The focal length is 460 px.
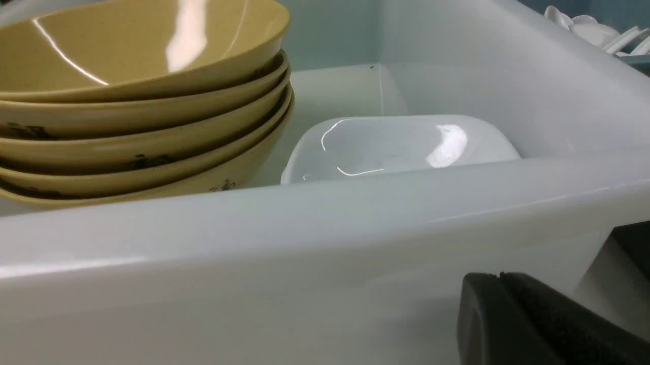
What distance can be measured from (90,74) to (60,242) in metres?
0.26

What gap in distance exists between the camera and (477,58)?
31.0cm

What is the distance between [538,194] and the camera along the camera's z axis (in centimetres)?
13.0

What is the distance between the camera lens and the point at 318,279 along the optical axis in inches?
4.94

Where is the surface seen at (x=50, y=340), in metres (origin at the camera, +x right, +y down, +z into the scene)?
(-0.079, 0.044, 0.132)

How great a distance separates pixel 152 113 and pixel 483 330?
0.625 feet

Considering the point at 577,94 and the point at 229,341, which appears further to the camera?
the point at 577,94

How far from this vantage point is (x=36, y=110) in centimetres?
21.0

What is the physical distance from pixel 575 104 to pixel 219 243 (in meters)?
0.18

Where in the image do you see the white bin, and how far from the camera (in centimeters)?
(304,243), 11.8 centimeters

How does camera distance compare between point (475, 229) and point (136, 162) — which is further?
point (136, 162)

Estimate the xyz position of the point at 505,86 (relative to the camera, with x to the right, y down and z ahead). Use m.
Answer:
(0.106, -0.061, 0.273)

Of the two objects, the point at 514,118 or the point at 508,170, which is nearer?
the point at 508,170

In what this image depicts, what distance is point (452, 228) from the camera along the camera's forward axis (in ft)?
0.40

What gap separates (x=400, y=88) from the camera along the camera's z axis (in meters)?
0.51

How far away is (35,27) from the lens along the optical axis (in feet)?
1.02

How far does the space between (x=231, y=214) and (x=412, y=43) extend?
381mm

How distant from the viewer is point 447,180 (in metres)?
0.13
